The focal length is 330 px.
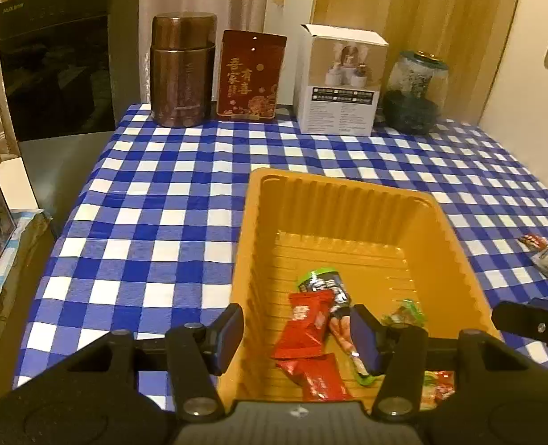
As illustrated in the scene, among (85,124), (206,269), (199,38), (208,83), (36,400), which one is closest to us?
(36,400)

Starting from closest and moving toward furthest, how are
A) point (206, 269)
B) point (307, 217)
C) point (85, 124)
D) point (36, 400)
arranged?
point (36, 400) < point (206, 269) < point (307, 217) < point (85, 124)

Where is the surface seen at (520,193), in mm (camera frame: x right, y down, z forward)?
(475, -60, 515)

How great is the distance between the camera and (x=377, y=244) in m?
0.379

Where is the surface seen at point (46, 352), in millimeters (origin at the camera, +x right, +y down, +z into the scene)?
(-201, 110, 224)

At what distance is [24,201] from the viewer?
2.632 feet

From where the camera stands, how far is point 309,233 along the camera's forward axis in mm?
375

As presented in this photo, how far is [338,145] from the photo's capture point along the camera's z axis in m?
0.559

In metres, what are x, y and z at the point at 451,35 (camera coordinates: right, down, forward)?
(0.395, -0.434, 0.594)

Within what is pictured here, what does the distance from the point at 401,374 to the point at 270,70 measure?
1.798 feet

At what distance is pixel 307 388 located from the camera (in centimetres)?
21.4

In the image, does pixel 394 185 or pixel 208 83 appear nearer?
pixel 394 185

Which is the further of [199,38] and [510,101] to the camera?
[510,101]

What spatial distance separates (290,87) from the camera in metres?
0.655

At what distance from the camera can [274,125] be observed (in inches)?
23.30

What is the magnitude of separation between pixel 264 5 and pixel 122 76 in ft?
2.731

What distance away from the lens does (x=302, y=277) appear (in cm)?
30.8

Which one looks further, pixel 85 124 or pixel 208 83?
pixel 85 124

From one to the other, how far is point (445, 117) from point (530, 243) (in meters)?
0.475

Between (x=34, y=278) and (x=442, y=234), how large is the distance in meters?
0.924

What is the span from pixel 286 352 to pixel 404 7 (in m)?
0.683

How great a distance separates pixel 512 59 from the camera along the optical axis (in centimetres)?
60.0

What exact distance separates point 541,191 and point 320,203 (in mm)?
550
